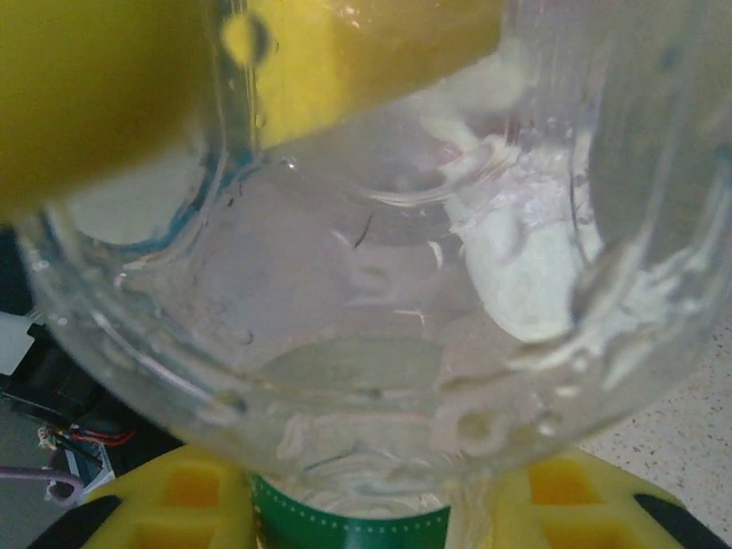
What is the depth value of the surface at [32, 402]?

37.7 centimeters.

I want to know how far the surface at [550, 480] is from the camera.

6.6 centimeters.

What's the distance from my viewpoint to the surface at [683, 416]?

32.8 centimeters.

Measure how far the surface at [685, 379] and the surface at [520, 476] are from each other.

35.3 centimeters.

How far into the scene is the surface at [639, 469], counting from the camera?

31.8 centimeters.

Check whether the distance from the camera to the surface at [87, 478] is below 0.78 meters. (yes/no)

Yes.

